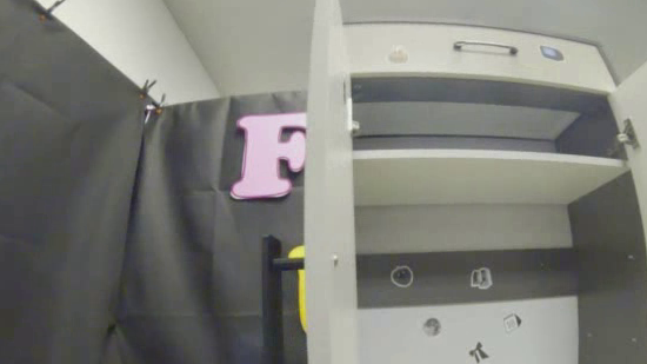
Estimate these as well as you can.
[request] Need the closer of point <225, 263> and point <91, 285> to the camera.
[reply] point <91, 285>
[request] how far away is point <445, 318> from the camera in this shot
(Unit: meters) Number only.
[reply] 0.674
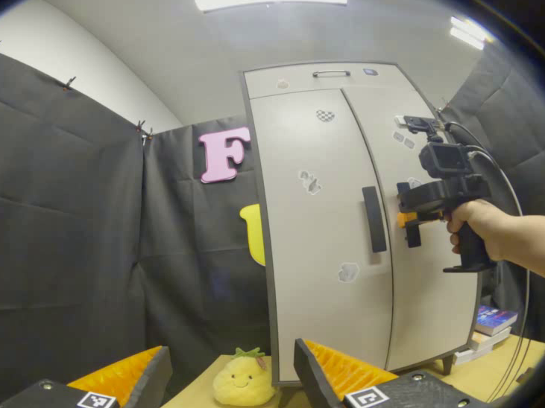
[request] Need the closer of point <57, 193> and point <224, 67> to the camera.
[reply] point <57, 193>
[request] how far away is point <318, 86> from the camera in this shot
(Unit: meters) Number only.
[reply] 0.621
